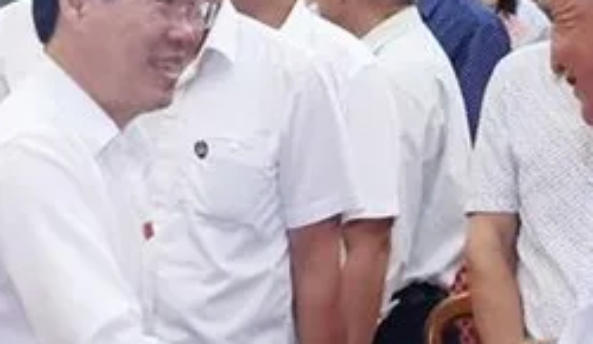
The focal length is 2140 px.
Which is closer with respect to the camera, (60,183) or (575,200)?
(60,183)

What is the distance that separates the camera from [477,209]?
3.81m

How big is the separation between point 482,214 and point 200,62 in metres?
0.65

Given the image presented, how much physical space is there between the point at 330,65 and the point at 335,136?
27cm

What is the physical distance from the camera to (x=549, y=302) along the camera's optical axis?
145 inches

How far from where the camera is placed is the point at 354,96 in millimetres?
3923

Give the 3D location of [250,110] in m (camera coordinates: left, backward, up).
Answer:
(0.07, -3.46, 0.10)

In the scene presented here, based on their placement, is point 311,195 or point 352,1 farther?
point 352,1

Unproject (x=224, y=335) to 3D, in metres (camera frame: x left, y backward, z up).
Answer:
(0.11, -3.41, -0.26)

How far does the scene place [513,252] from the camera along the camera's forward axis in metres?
3.82

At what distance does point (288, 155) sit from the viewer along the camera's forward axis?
11.5 feet

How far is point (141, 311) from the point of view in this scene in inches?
99.5

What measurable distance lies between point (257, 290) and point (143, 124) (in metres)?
0.32

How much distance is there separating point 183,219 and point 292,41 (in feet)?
1.62

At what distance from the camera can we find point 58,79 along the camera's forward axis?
8.39ft

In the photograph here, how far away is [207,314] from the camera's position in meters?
3.40

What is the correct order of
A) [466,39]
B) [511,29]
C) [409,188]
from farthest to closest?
[511,29] → [466,39] → [409,188]

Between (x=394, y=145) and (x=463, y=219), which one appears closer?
(x=394, y=145)

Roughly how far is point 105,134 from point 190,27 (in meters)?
0.18

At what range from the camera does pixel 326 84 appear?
353cm

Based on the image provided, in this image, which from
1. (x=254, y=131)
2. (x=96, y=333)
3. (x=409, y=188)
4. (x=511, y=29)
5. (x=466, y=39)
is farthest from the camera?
(x=511, y=29)

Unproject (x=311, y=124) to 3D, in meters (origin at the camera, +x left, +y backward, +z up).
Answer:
(-0.03, -3.50, 0.08)

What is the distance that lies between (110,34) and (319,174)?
0.96 metres
